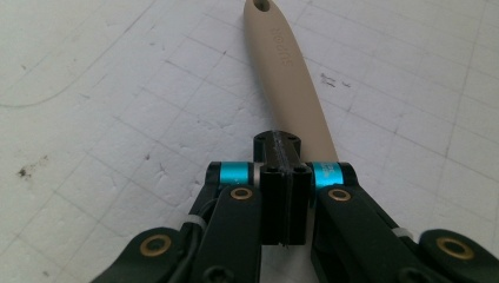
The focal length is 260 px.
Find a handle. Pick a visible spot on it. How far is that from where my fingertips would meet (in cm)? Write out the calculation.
Where the fingertips would meet: at (271, 158), depth ≈ 11.4 cm
Handle: at (271, 41), depth ≈ 10.8 cm
Ahead = object depth − fingertip depth = 10.8 − 11.4 = -0.6 cm
Right of the fingertips ≈ 0.0 cm
Down from the fingertips ≈ -4.9 cm
Distance = √(ahead² + right² + down²) = √((-0.6)² + 0.0² + (-4.9)²) = 4.9 cm
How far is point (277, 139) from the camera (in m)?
0.088
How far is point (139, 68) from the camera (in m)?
0.131
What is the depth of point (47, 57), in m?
0.133
